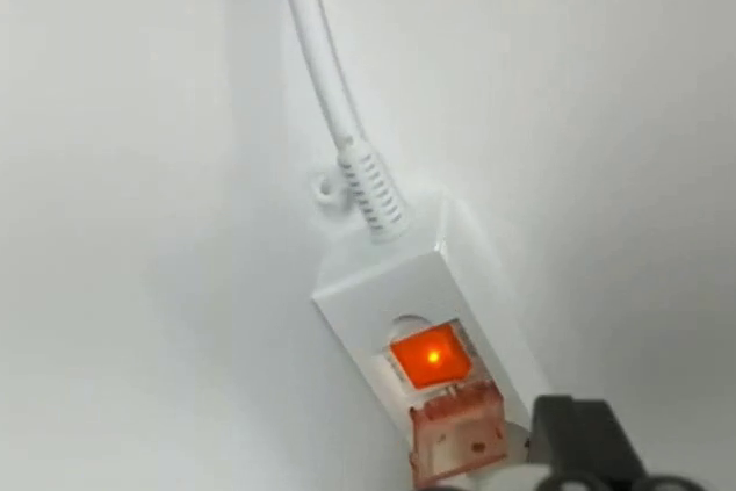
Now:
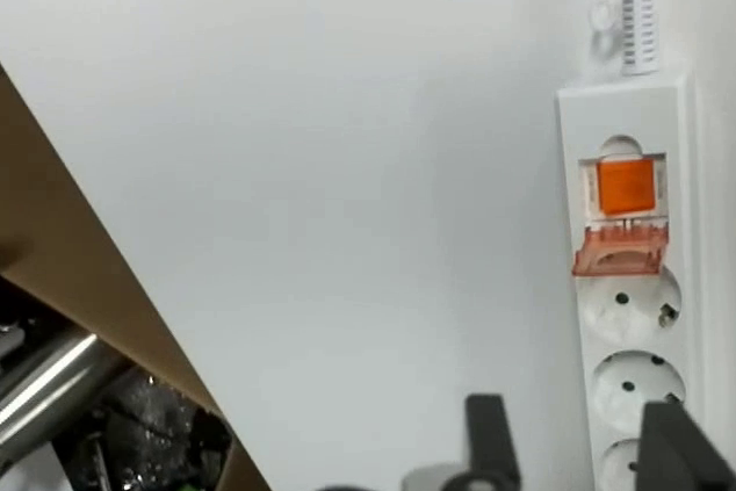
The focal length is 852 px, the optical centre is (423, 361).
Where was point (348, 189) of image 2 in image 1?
[263, 428]
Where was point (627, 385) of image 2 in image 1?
out of view
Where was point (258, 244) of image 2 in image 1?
out of view
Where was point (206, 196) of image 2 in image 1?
[85, 470]
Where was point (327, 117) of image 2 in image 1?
[215, 363]
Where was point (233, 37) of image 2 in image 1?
[68, 303]
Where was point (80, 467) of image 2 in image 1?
out of view
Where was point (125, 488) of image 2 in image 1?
out of view
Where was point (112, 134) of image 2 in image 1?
out of view
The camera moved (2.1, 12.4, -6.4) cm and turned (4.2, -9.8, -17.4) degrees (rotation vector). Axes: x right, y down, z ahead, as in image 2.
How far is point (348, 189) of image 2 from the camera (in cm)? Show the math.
Same point in image 1: (263, 428)
Lens distortion: small
With the camera's turn undone = (263, 428) rotated by (-4.2, 9.8, 17.4) degrees = (386, 460)
Shift in y = 460 - 189 = 271 px
Pixels from centre = 460 - 361 = 99 px
Depth = (focal length · move down - pixels from centre · move ahead) / shift = (852 · 12.4 - 99 · (-6.4)) / 271 = (10564.8 - (-633.6)) / 271 = 11198.4 / 271 = 41.3 cm
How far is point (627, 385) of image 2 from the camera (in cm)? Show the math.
Same point in image 1: out of view, so can't triangulate
Depth ≈ 38.1 cm
